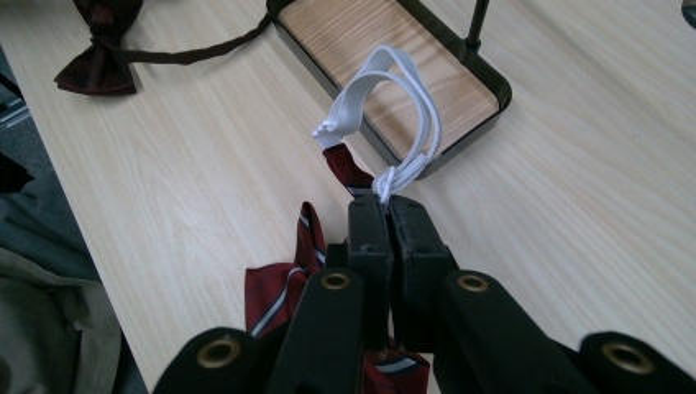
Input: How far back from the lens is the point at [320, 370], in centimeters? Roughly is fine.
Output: 5 centimeters
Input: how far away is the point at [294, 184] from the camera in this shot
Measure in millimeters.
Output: 277 millimeters
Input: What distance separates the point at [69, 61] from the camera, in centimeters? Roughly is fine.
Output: 34 centimeters
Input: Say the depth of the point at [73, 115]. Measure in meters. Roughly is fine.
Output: 0.32 meters
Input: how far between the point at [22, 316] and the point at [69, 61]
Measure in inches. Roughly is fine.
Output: 9 inches
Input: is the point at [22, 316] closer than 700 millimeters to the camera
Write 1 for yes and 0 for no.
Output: 1
